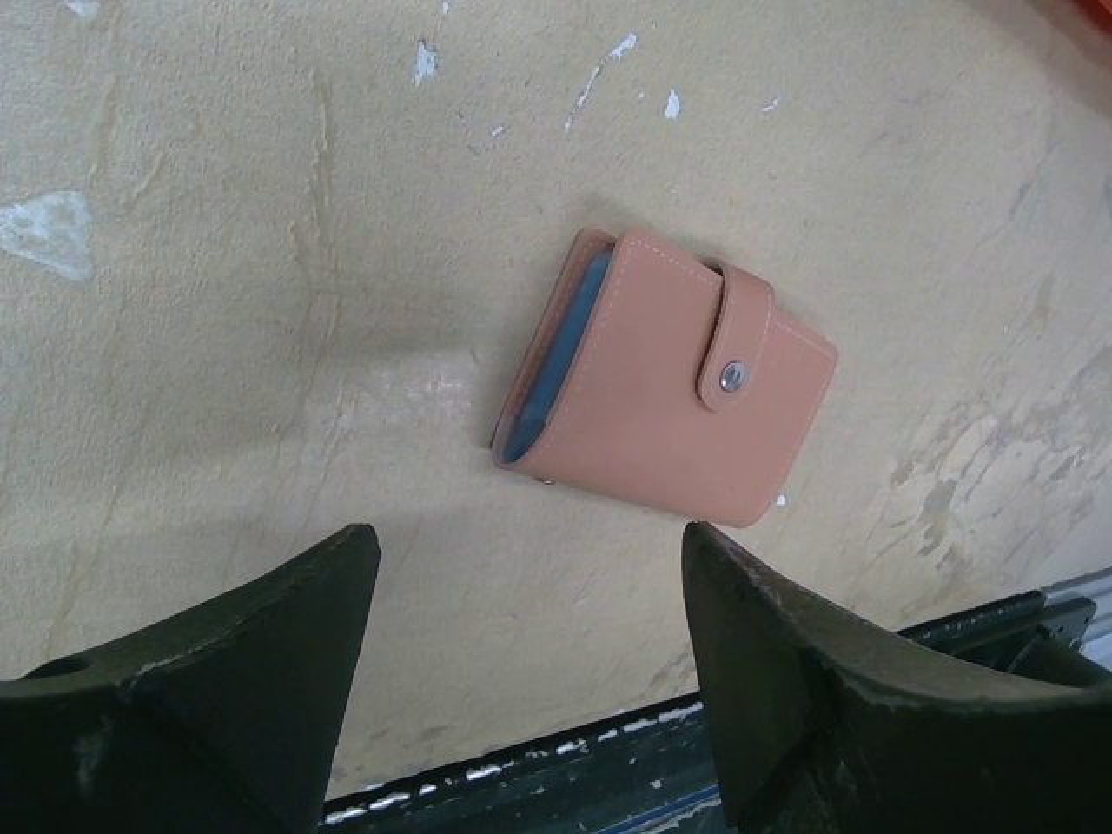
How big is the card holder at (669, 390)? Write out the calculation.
Physical size ≈ 7.7 cm
Edges: (625, 499), (719, 262)
Apparent size = √((719 - 625)² + (499 - 262)²) = 255 px
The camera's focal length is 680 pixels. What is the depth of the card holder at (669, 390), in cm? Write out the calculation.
Depth = focal length × physical size / apparent size = 680 × 7.7 / 255 = 20.5 cm
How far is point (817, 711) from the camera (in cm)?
7.2
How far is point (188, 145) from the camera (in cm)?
13.7
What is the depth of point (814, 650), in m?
0.077
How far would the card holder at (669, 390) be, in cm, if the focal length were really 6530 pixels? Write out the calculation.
Depth = focal length × physical size / apparent size = 6530 × 7.7 / 255 = 197.2 cm
